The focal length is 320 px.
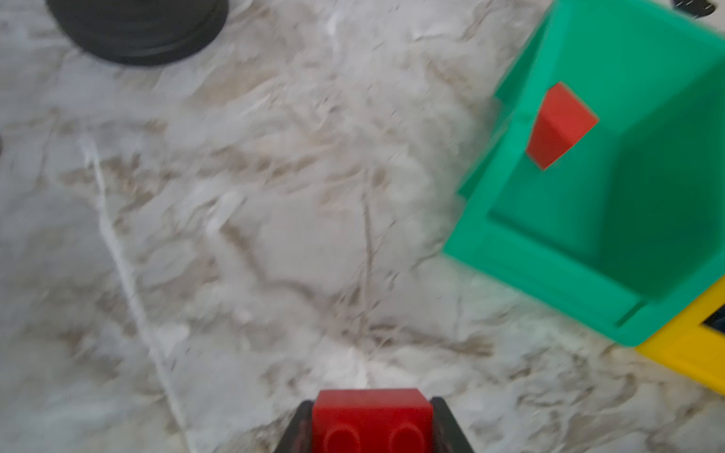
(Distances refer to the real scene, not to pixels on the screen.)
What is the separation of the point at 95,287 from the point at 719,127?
356mm

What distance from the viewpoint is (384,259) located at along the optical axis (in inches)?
7.99

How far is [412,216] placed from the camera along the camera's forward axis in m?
0.21

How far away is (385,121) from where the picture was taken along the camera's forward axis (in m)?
0.23

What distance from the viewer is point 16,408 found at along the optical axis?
15.8 cm

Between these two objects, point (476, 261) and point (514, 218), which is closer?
point (476, 261)

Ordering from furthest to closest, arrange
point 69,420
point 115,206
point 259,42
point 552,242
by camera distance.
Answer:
point 259,42, point 552,242, point 115,206, point 69,420

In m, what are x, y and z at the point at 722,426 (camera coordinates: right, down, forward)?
(0.236, 0.122, 0.195)

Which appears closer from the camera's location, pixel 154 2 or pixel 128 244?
pixel 128 244

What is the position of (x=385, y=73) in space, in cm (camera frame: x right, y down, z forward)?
(1.8, -11.0, 24.9)

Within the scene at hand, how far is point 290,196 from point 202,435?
13.2 cm

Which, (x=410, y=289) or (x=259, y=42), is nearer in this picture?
(x=410, y=289)

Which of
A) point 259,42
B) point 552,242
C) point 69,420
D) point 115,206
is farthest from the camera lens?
point 259,42

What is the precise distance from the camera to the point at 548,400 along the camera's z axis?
0.19m

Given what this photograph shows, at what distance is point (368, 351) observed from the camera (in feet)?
0.61

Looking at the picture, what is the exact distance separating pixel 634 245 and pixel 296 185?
8.49 inches

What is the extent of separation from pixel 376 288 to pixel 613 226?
0.17 metres

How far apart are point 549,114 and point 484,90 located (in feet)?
0.20

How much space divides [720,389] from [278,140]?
0.30m

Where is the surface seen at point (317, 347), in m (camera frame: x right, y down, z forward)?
(-0.026, 0.066, 0.183)

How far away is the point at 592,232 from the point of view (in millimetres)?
224

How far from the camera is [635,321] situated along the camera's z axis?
0.17m

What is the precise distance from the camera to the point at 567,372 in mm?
194
